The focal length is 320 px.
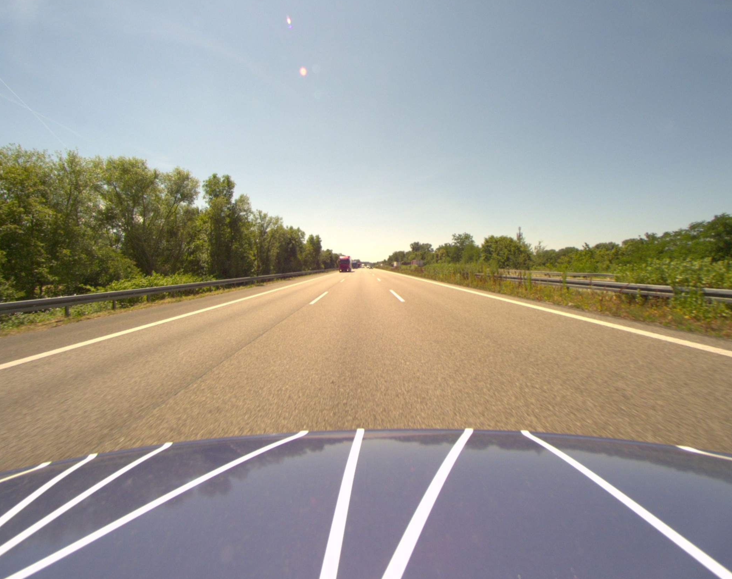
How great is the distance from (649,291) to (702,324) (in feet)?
7.88

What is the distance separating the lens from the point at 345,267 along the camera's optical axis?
76869mm

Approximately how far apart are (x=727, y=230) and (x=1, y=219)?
158 ft

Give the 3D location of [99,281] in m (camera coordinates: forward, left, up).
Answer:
(18.11, 15.29, 0.50)

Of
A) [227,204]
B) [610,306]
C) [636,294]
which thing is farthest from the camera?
[227,204]

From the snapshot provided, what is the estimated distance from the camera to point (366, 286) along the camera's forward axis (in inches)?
925

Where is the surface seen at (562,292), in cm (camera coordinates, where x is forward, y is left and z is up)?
(1285, -776, -8)

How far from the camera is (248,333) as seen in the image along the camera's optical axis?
27.0 feet

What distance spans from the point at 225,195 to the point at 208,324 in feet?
78.2

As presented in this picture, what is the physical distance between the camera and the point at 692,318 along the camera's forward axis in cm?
749

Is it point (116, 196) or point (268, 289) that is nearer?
point (268, 289)

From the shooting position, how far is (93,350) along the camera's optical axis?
6914 millimetres

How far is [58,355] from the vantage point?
21.1ft

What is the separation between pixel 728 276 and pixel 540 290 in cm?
564

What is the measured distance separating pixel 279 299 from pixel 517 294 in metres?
11.2

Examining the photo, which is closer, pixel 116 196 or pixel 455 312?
pixel 455 312

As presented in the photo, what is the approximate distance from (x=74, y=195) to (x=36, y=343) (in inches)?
635

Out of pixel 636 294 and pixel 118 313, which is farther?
pixel 118 313

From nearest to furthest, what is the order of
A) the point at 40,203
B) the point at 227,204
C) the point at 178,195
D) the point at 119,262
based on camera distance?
the point at 40,203, the point at 119,262, the point at 178,195, the point at 227,204

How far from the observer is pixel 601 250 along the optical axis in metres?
46.1

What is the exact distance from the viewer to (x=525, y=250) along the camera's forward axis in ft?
240

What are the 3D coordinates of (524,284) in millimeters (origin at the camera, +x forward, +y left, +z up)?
(14424, -7070, 273)

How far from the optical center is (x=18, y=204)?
14225mm
